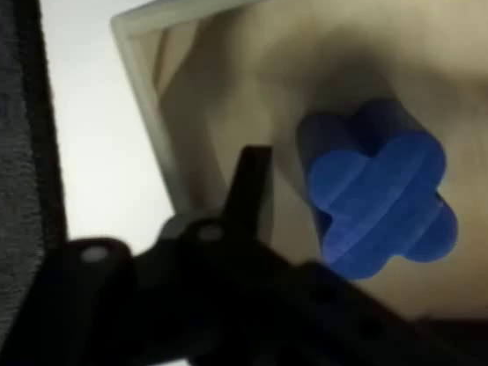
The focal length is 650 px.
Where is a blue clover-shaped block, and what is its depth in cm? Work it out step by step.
Position in the image: (373, 157)
Opposite edges: (309, 202), (444, 172)
Span in the image = √((444 - 309)² + (202 - 172)²) = 138 px
Real span ≈ 3.5 cm
Depth = focal length × real span / span in the image = 650 × 3.5 / 138 = 16.5 cm
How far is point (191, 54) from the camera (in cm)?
18.8
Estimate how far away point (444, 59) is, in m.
0.20
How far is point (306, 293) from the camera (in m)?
0.09
